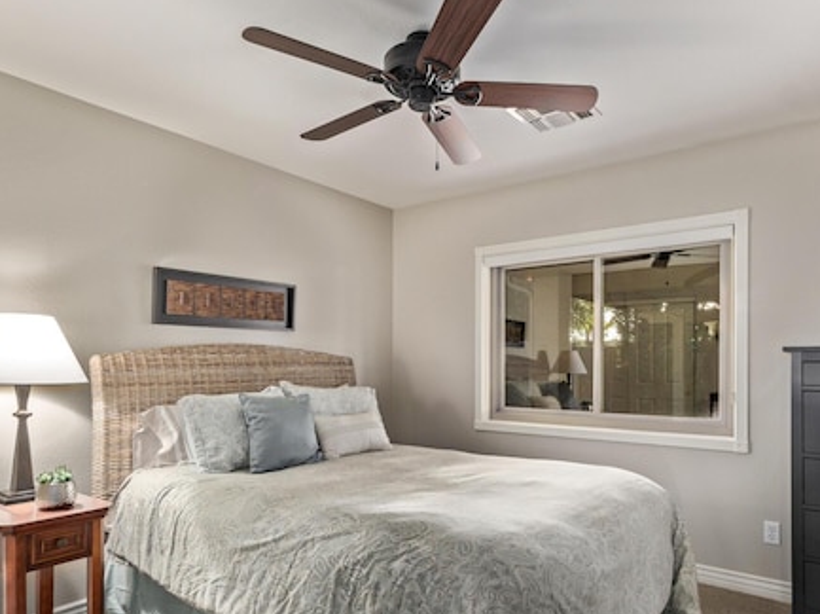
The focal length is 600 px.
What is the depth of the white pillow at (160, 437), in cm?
297.9
